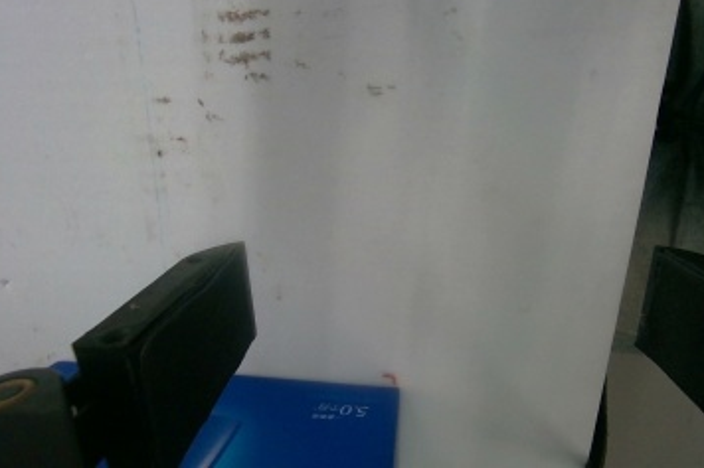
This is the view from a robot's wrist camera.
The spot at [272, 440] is 5.8 cm above the table.
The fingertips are 15.0 cm off the table.
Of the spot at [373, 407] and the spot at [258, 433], the spot at [258, 433] is higher.
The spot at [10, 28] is 0.0 cm above the table.
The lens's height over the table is 25.7 cm.
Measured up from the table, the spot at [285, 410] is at 3.3 cm.
